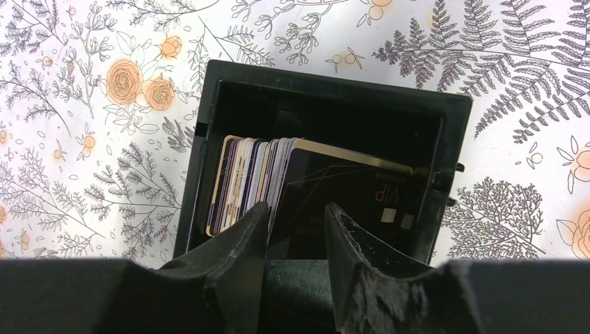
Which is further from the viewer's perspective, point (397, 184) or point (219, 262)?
point (397, 184)

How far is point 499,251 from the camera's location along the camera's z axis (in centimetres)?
18.3

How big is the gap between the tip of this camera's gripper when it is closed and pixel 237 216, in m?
0.030

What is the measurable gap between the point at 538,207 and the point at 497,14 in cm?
11.7

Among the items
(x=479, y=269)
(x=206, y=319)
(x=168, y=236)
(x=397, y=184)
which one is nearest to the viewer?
(x=479, y=269)

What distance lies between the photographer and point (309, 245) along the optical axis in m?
0.148

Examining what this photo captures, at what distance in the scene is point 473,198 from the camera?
18.6cm

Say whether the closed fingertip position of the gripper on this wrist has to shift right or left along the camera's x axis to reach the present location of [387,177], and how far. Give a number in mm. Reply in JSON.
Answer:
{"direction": "right", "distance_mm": 46}

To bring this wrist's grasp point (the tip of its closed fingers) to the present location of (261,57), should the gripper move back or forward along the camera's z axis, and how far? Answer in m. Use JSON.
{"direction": "forward", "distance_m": 0.073}

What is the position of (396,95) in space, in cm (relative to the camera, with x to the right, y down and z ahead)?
(4.3, -3.3, 13.1)

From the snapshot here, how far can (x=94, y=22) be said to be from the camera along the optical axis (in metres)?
0.266

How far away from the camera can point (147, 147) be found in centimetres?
25.4

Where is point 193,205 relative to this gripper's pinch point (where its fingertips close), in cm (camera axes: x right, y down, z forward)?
(-5.2, 0.0, 0.4)

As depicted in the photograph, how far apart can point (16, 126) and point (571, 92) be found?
1.504 ft

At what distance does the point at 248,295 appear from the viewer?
0.276 feet

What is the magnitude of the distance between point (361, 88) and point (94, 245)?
0.280 m

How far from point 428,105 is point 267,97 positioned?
0.272 feet

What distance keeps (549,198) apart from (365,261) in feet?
0.541

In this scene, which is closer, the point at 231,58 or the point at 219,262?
the point at 219,262

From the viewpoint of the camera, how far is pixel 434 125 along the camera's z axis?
0.133 m

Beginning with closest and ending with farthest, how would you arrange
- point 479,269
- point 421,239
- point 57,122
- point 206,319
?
point 479,269, point 206,319, point 421,239, point 57,122

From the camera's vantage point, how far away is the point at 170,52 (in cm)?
24.5

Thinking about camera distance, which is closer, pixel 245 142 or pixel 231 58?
pixel 245 142

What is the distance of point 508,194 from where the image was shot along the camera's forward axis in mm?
180

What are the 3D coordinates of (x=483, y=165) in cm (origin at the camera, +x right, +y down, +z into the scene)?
(11.4, -0.3, 18.4)

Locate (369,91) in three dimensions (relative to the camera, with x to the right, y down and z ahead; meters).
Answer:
(0.032, -0.035, 0.135)

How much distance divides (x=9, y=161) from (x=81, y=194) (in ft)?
0.334
